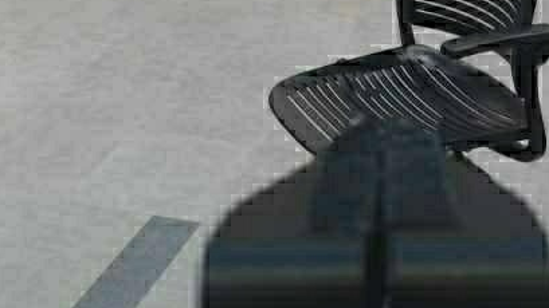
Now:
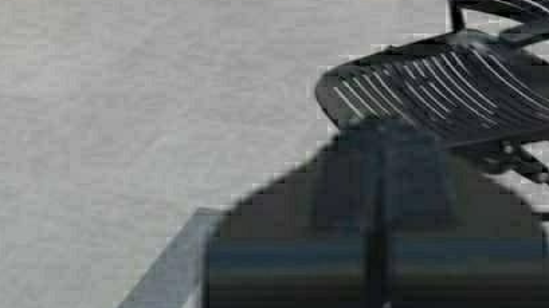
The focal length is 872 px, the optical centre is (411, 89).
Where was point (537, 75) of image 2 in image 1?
[475, 86]
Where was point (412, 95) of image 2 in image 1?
[363, 106]
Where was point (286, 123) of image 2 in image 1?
[240, 136]
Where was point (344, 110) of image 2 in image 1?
[300, 120]
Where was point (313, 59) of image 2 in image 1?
[268, 74]
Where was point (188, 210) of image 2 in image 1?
[142, 219]
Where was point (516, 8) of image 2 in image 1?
[461, 25]
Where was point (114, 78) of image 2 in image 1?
[71, 91]
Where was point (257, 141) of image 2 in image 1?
[211, 153]
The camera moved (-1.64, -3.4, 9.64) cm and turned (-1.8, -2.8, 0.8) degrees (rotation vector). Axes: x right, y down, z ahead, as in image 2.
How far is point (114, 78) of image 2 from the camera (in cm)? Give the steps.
Match in image 1: (71, 91)
Lens distortion: small
Corrected for the turn = (71, 91) rotated by (1.8, 2.8, -0.8) degrees = (119, 68)
Parallax in y = 68 - 78 = -10 px
Pixels from centre = 68 - 89 = -21 px
Depth = (focal length * move down - pixels from centre * move ahead) / parallax = (872 * (-3.4) - (-21) * 9.64) / (-10) = (-2964.8 - (-202.44)) / (-10) = -2762.36 / (-10) = 276.2 cm
